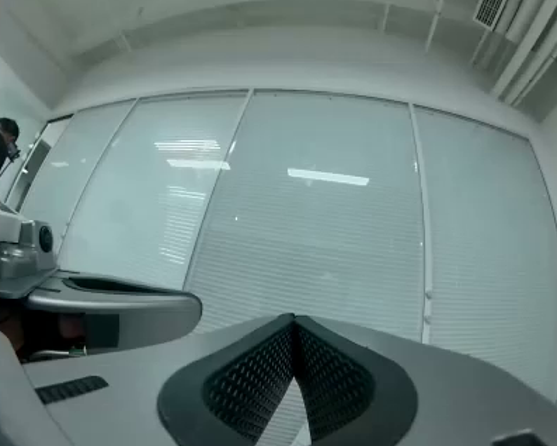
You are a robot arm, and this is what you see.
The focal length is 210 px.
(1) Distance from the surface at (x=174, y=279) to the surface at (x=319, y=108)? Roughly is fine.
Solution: 120 centimetres
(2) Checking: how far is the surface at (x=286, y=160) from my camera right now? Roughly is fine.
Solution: 105 centimetres
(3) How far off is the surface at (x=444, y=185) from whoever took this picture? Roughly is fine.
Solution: 89 centimetres
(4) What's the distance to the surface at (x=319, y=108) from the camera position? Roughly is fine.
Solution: 115 centimetres
